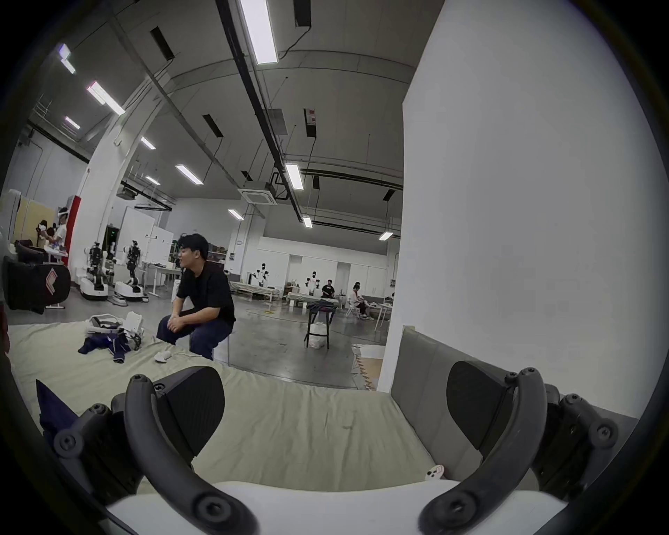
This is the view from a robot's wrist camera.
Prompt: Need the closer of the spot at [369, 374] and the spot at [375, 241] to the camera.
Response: The spot at [369, 374].

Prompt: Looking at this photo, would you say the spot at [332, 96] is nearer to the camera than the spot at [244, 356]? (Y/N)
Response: N.

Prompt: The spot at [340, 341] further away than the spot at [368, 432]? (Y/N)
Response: Y.

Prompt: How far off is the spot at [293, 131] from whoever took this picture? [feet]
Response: 16.7 feet.

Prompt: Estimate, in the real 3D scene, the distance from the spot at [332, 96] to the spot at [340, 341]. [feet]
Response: 18.5 feet.

